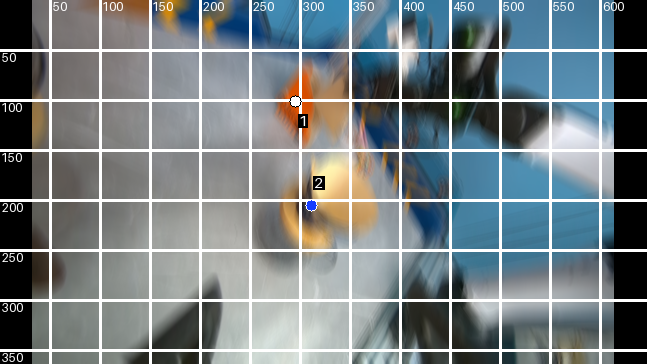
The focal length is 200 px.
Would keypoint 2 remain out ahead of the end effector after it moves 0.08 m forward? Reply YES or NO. YES
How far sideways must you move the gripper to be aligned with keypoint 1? left 0.040 m
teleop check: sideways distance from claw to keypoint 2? left 0.002 m
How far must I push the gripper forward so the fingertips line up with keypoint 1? 0.437 m
